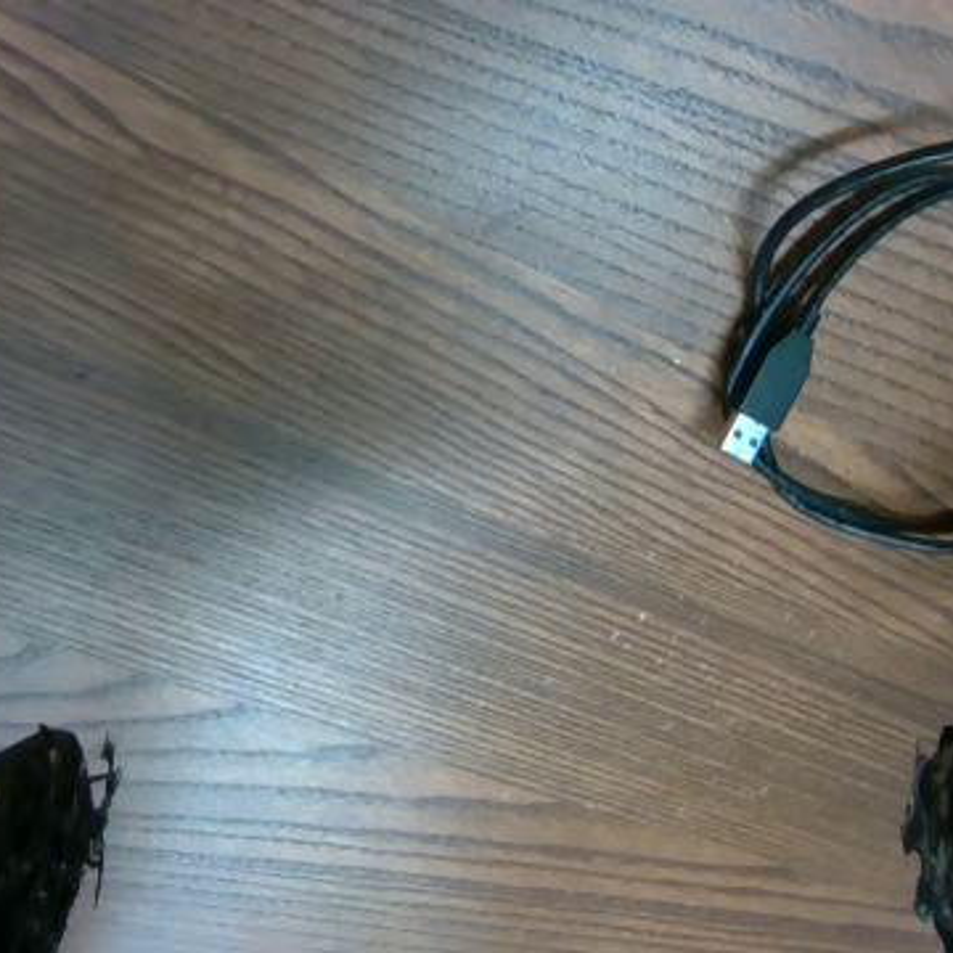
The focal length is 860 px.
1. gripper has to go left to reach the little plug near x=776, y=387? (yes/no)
No
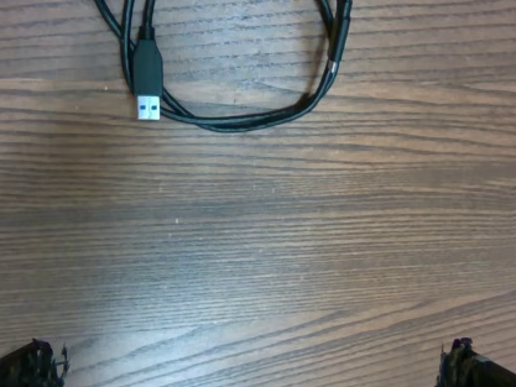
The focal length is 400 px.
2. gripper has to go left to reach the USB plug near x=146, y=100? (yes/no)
Yes
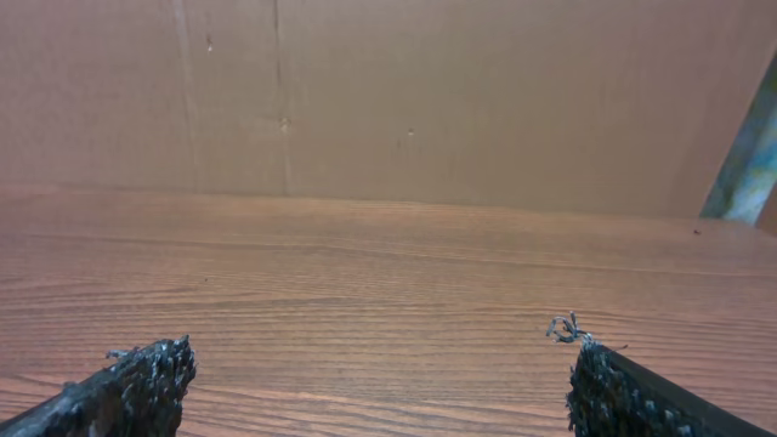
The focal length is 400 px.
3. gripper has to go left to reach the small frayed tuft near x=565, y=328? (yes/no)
No
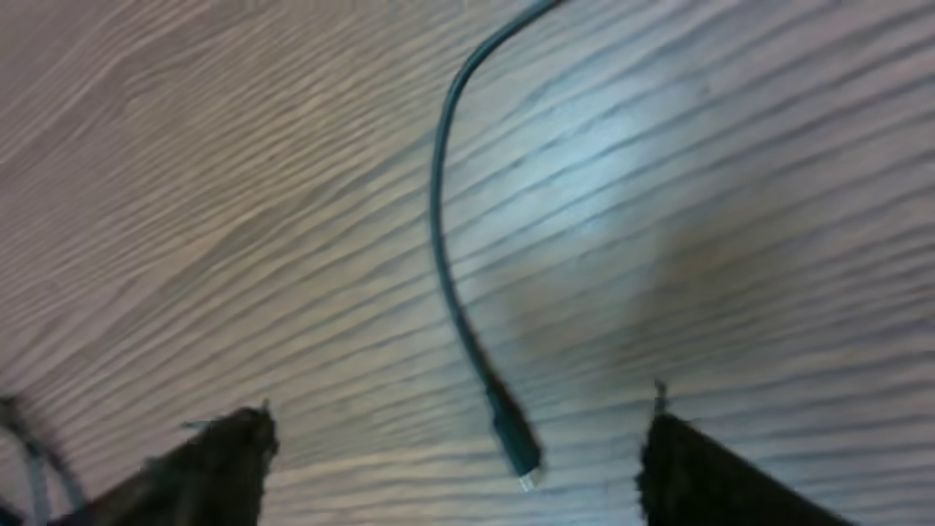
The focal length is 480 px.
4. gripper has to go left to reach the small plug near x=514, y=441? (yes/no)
No
